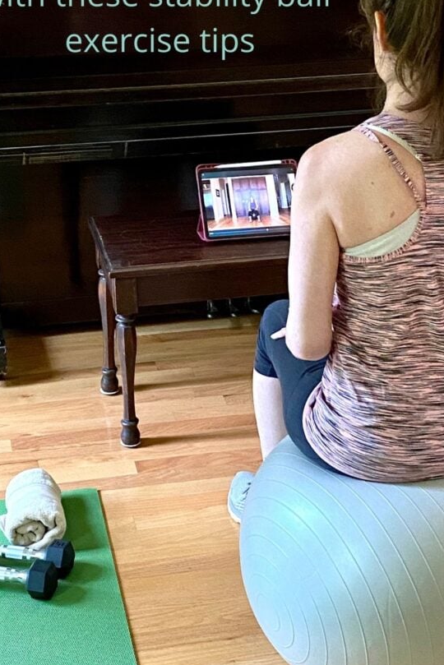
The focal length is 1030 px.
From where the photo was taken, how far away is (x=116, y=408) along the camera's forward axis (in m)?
2.62

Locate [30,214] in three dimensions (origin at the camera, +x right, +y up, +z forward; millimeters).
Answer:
(-545, 336, 2906)

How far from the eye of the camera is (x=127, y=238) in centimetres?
244

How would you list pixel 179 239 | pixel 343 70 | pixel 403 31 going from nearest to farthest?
1. pixel 403 31
2. pixel 179 239
3. pixel 343 70

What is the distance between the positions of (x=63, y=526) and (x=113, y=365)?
0.67 m

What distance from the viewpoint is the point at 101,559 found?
205cm

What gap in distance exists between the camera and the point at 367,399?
5.11 ft

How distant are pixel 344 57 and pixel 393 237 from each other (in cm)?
164

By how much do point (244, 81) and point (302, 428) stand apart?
134cm

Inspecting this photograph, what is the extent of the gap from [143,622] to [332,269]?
802mm

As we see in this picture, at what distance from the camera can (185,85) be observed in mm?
2728

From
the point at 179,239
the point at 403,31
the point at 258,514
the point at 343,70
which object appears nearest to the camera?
the point at 403,31

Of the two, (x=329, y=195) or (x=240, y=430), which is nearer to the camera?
(x=329, y=195)

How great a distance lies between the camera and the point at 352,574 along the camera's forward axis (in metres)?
1.53

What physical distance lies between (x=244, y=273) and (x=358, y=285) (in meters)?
0.89

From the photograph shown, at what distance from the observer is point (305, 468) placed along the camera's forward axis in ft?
5.49

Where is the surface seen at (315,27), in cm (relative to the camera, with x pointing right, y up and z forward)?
(26, 86, 289)

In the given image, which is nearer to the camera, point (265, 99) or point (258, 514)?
point (258, 514)

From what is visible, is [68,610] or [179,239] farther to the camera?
[179,239]

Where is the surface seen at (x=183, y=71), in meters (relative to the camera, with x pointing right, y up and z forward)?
(-0.11, 0.72, 2.82)

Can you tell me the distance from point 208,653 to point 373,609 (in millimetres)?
420

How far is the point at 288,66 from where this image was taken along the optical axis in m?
2.87

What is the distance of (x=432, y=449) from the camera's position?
1.56 meters
